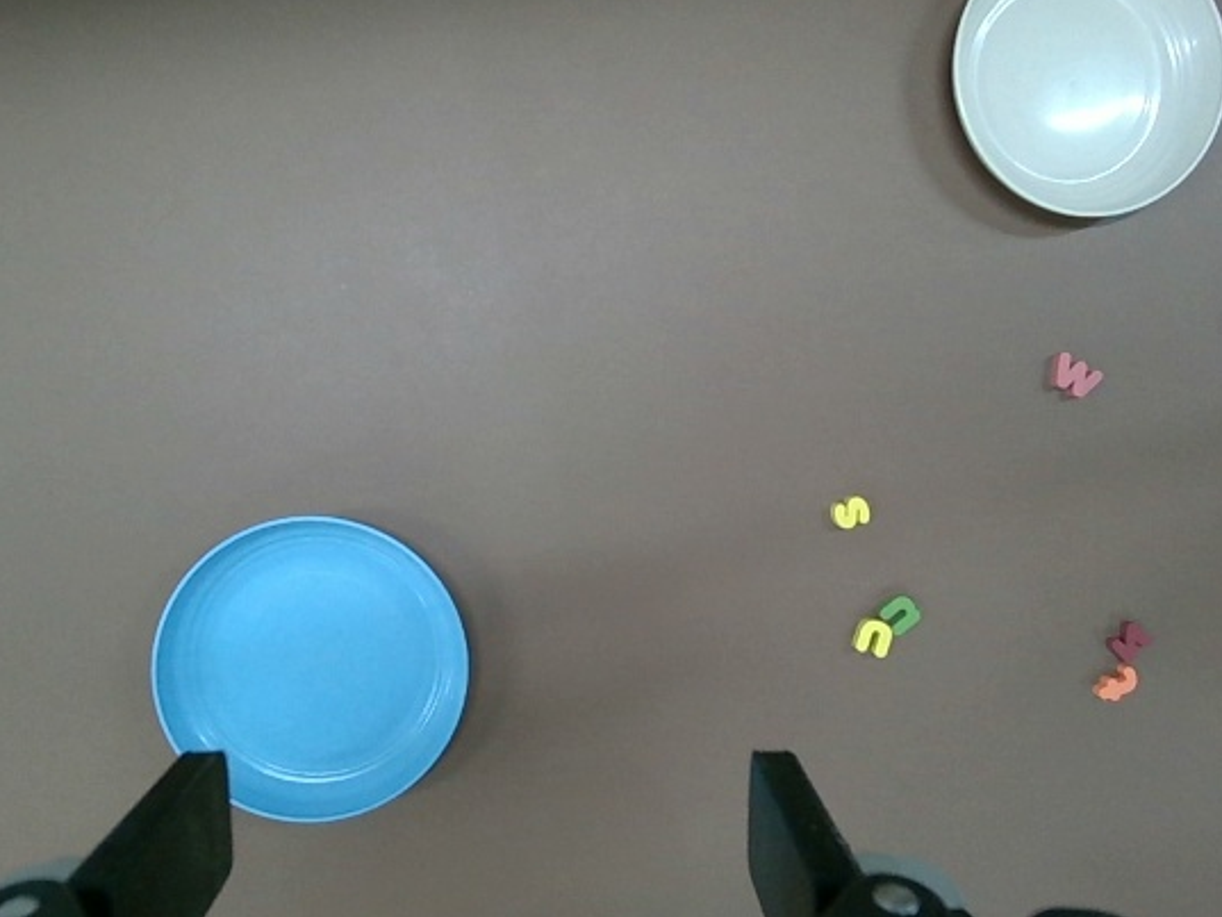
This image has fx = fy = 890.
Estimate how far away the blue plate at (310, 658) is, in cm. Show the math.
Actual size ≈ 19.8 cm
Edges: (203, 559), (420, 776)
Size in the image = sqrt((420 - 203)^2 + (776 - 559)^2) = 307 px
Distance = focal length * actual size / size in the image = 890 * 19.8 / 307 = 57.4 cm
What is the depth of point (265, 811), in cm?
56.4
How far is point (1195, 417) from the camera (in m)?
0.631
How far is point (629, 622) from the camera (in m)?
0.601
